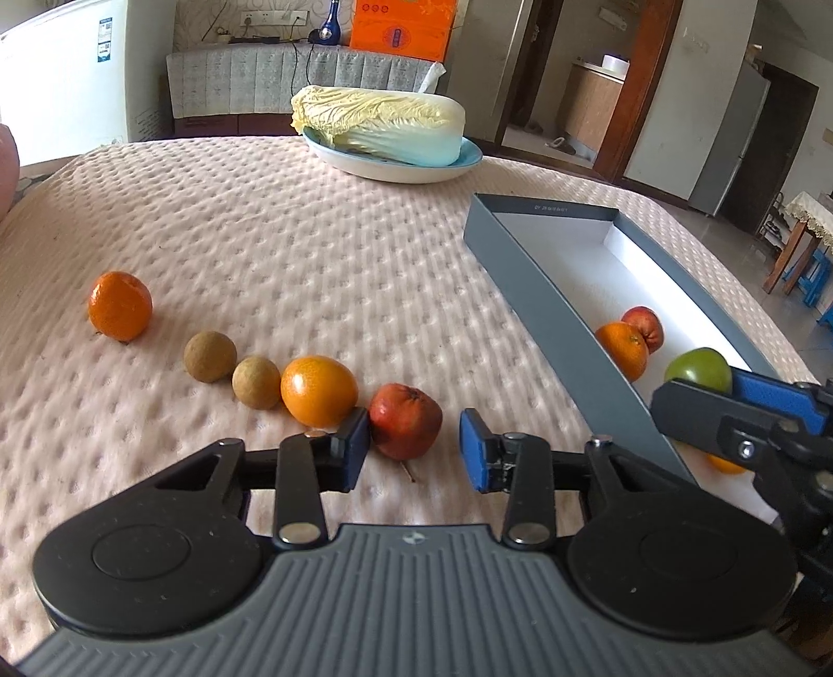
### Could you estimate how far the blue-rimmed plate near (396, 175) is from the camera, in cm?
Approx. 35.0 cm.

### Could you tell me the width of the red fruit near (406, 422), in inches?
Approx. 1.1 in.

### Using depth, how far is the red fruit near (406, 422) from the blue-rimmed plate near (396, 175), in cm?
Approx. 27.7 cm.

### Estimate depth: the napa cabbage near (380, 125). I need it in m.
Approx. 0.364 m.

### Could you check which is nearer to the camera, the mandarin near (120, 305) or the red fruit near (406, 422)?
The red fruit.

